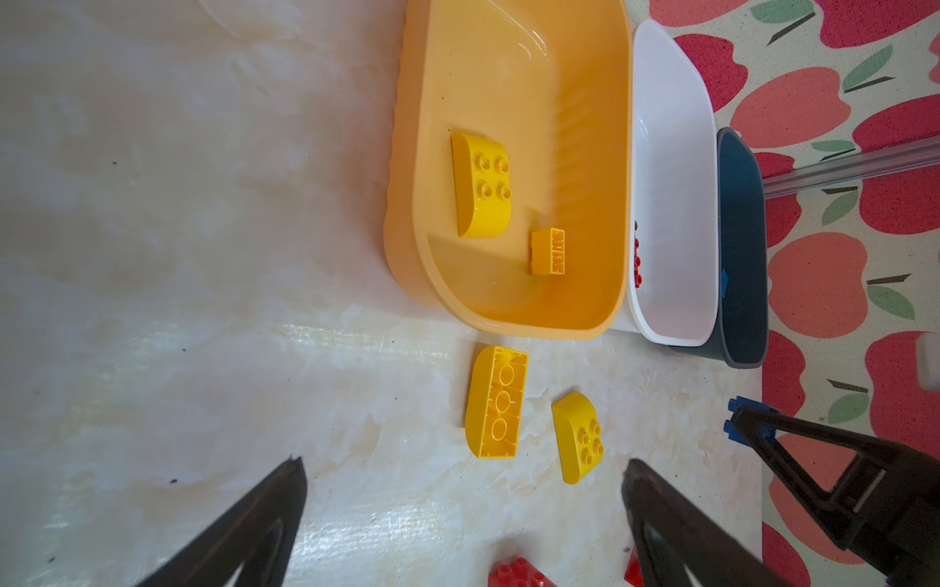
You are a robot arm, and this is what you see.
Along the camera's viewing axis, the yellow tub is 10.2 inches out.
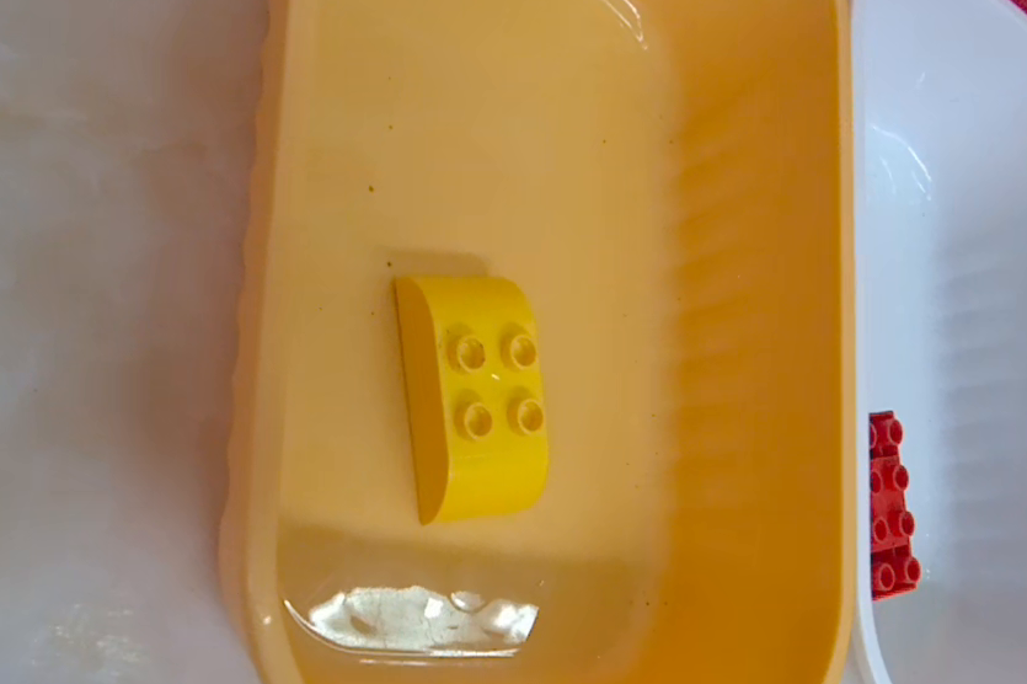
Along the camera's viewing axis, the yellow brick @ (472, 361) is 8.4 inches out.
